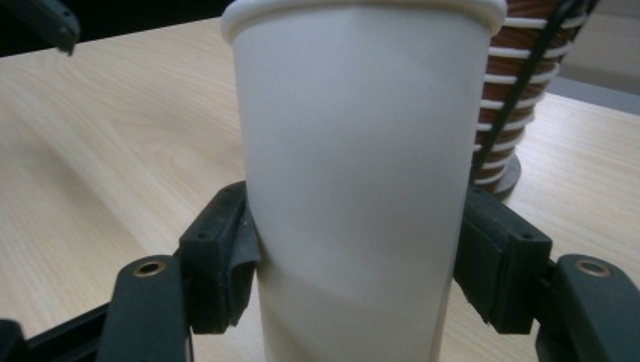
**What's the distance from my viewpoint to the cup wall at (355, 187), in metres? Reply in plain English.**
About 0.059 m from the camera.

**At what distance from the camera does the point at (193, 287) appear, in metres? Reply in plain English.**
Roughly 0.064 m from the viewpoint.

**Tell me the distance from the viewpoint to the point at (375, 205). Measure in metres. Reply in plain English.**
About 0.060 m from the camera.

